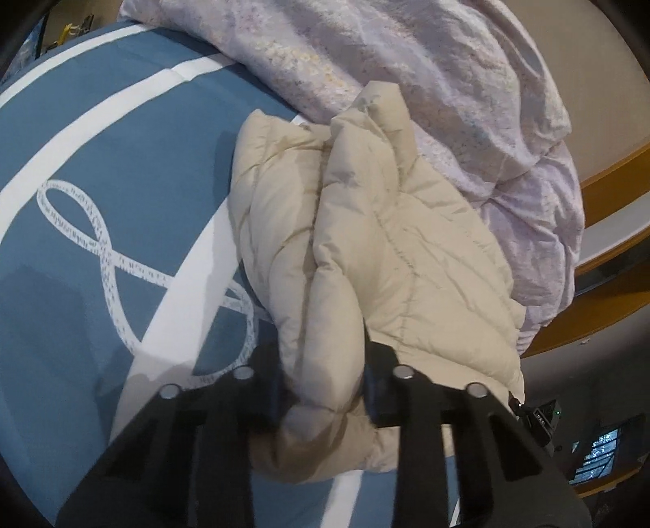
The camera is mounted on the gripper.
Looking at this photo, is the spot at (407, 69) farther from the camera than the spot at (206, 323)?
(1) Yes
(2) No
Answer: 1
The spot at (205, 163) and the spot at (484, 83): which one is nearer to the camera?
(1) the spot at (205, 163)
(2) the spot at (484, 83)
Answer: 1
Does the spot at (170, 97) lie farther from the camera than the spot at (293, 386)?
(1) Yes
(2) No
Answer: 1
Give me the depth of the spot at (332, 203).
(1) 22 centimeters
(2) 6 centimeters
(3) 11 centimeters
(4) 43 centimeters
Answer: 3
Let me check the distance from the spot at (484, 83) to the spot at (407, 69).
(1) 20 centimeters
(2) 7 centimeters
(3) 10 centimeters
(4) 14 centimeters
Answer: 3
